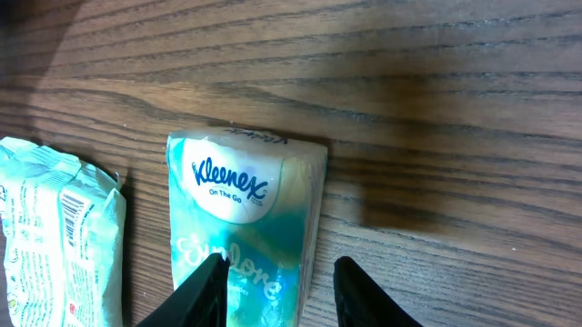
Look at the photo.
### Suppose a detector swapped the horizontal pixel positions of the Kleenex pack at (x=247, y=173) and the green packet at (x=61, y=199), with x growing rightward. Would the x-value it gives the green packet at (x=61, y=199) be too large or too small?
too large

### Measuring how far the Kleenex pack at (x=247, y=173) is from the green packet at (x=61, y=199), with the tape's end hooked on the green packet at (x=61, y=199), which way does the tape run across the photo: left or right?
right

### A helper must lay a rope straight from the camera to one object. Which requires the shortest rope, the green packet at (x=61, y=199) or the Kleenex pack at (x=247, y=173)?
the Kleenex pack

